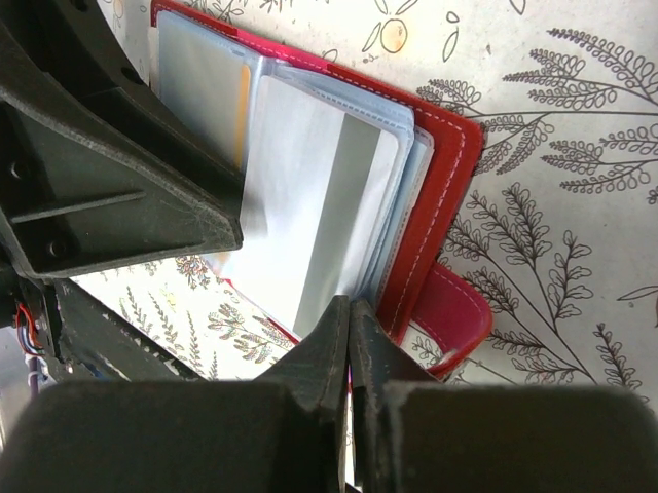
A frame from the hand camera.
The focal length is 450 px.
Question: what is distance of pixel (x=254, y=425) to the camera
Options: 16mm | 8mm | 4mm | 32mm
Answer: 32mm

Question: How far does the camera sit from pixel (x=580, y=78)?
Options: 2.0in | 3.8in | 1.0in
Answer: 3.8in

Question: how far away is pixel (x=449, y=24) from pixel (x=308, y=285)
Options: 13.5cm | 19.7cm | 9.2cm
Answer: 9.2cm

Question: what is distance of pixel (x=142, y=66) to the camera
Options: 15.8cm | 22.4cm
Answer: 22.4cm

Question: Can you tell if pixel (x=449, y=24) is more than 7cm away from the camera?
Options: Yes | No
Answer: Yes

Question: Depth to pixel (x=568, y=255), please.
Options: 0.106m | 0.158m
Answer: 0.106m

